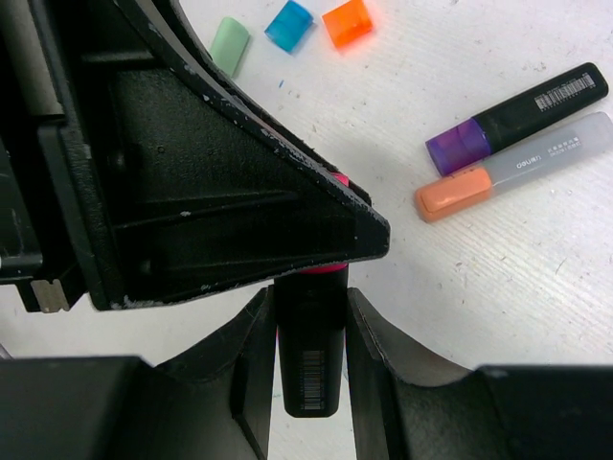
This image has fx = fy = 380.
Which is closest to the camera between pixel x=536, y=283 and pixel x=306, y=116? The nearer one is pixel x=536, y=283.
What's the spatial distance between pixel x=356, y=95 and pixel x=596, y=157? Use mm. The distance is about 158 mm.
what is distance of pixel x=245, y=89 to the camera
Use mm. It's 301 mm away.
Tell me whether pixel x=356, y=95 is closer to the camera than pixel x=568, y=103. (yes/no) no
